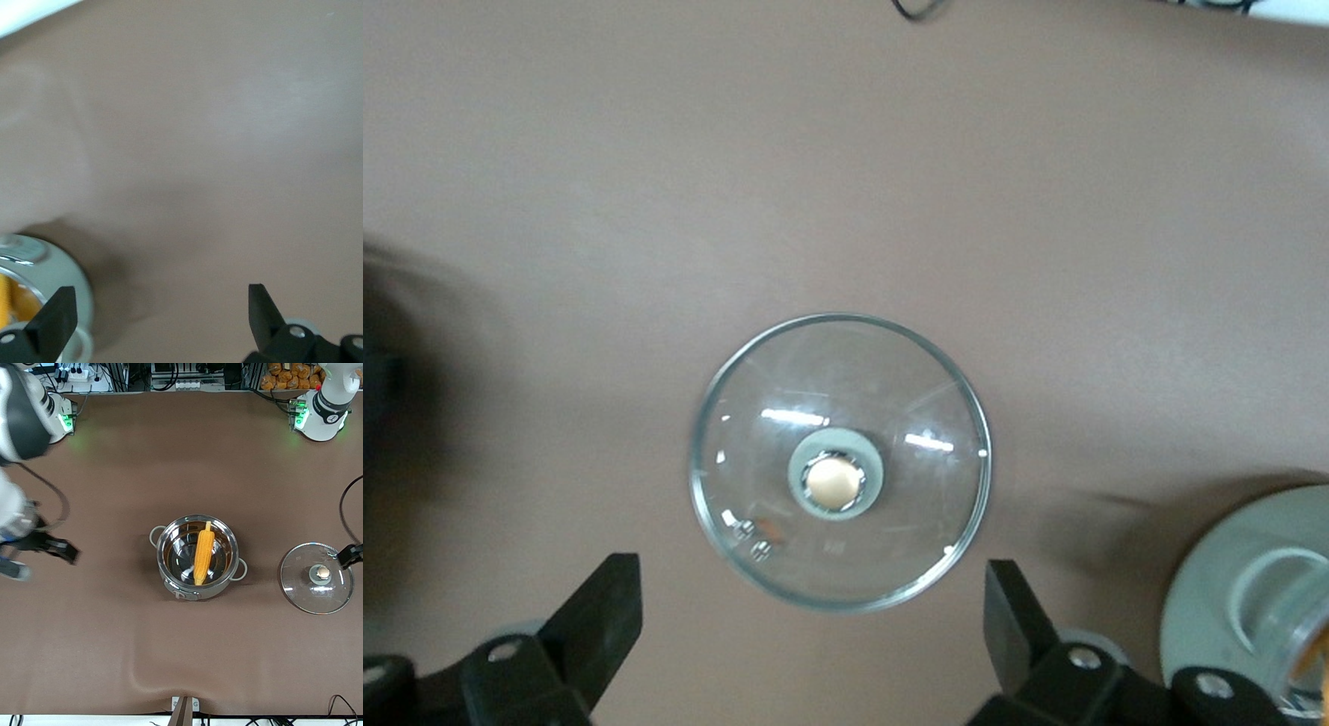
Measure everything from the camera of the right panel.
Question: Can you measure the surface at <719, 401> to the lid located at <891, 529>? Roughly is fine. Answer in a sentence.
Answer: Measured in 3D, the distance from the surface at <719, 401> to the lid located at <891, 529> is 173 mm.

Question: Now find how far the surface at <452, 62> is from the surface at <1072, 123>. Roughly is fine. Answer in a sentence.
Answer: The 3D distance between the surface at <1072, 123> and the surface at <452, 62> comes to 500 mm.

Question: What is the true 3D distance from the surface at <535, 295> to the surface at <556, 275>? Roughly is fine. Answer in a sentence.
Answer: As the crow flies, the surface at <535, 295> to the surface at <556, 275> is 23 mm.

